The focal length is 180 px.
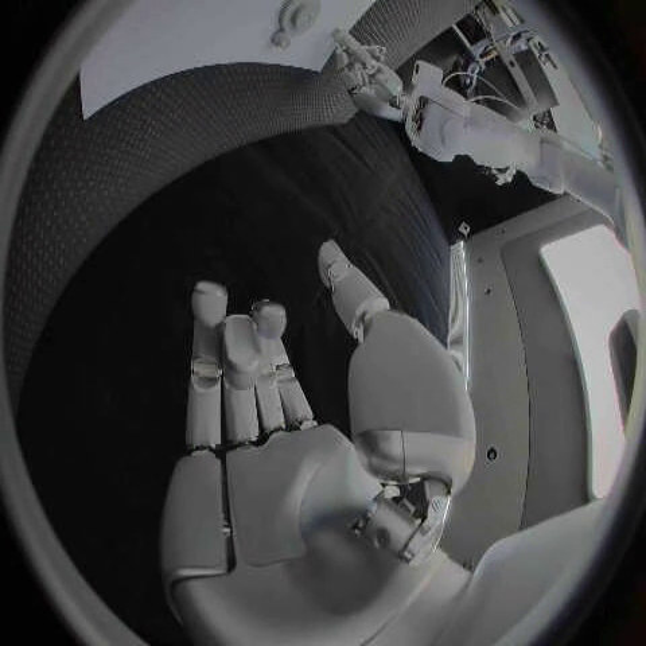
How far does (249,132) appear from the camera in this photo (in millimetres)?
273

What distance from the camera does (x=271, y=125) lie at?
0.305m
